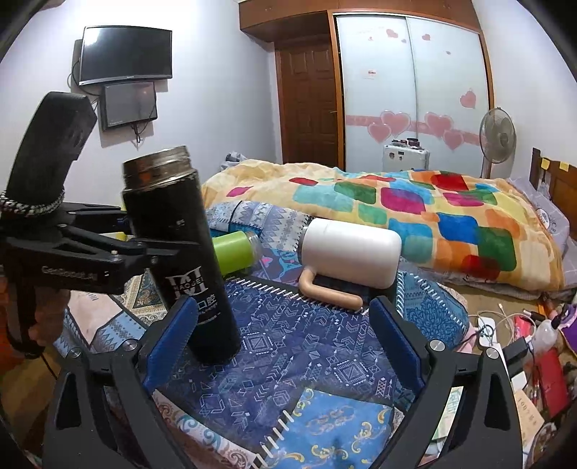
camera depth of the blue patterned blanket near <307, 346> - 225 mm
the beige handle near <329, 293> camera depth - 277 mm
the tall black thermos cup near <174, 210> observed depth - 134 mm
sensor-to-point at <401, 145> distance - 1457 mm
